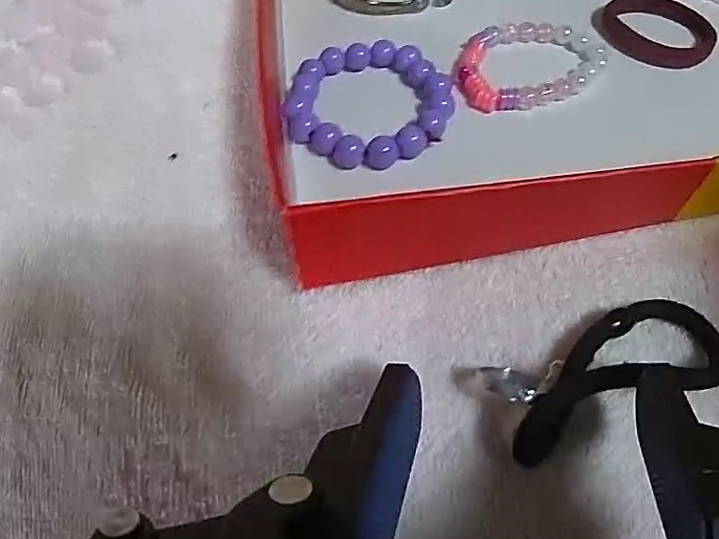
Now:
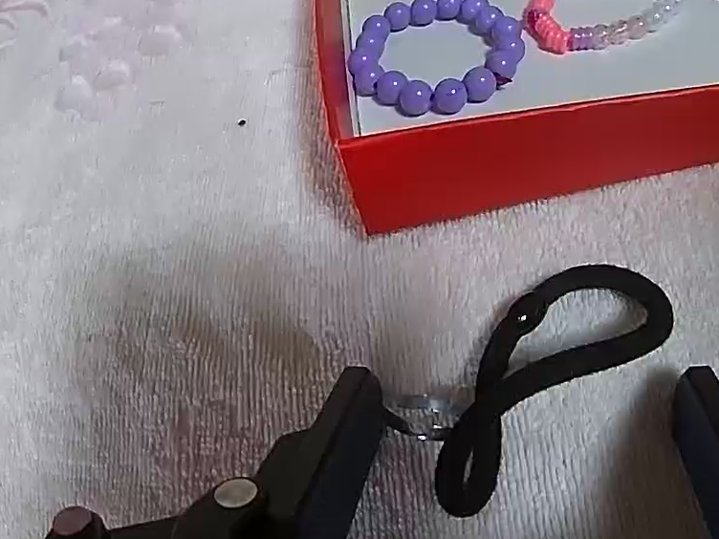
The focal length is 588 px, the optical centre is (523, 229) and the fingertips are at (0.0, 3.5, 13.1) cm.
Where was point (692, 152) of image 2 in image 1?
[608, 220]
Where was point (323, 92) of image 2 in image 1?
[257, 133]
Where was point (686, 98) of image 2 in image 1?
[606, 178]
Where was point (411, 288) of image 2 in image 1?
[343, 338]
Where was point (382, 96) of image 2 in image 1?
[317, 146]
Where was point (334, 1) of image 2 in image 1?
[271, 37]
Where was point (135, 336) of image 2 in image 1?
[77, 377]
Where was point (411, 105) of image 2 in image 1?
[344, 159]
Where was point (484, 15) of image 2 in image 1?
[416, 68]
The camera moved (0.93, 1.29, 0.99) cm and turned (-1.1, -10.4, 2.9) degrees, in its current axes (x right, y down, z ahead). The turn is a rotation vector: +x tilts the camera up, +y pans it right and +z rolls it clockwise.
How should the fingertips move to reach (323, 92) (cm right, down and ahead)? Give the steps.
Match in image 1: (257, 133)
Lens distortion: too large to triangulate
Depth by eye ~ 12.9 cm
Right of the camera ~ -4.7 cm
Down from the camera ~ -3.2 cm
Offset = (right, down, depth) - fingertips = (-4.7, -3.2, 12.9) - (0.0, 3.5, 13.1) = (-4.7, -6.7, -0.2) cm
Between the fingers? no
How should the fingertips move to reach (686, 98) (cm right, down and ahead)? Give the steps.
Match in image 1: (606, 178)
Lens distortion: too large to triangulate
Depth by eye ~ 13.1 cm
Right of the camera ~ 3.8 cm
Down from the camera ~ -3.0 cm
Offset = (right, down, depth) - fingertips = (3.8, -3.0, 13.1) - (0.0, 3.5, 13.1) = (3.8, -6.5, 0.0) cm
Between the fingers? no
